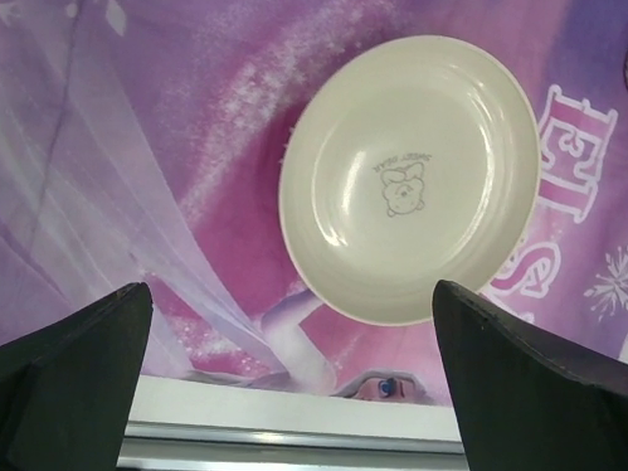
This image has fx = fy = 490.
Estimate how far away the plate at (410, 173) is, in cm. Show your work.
Physical size ~ 19.6 cm
Edges: (409, 38), (409, 323)
Apparent size = 323 - 38 = 285 px
Depth = focal length * physical size / apparent size = 490 * 19.6 / 285 = 33.7 cm
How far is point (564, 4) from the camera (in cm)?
35.6
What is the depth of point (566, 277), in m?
0.43
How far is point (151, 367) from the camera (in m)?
0.33
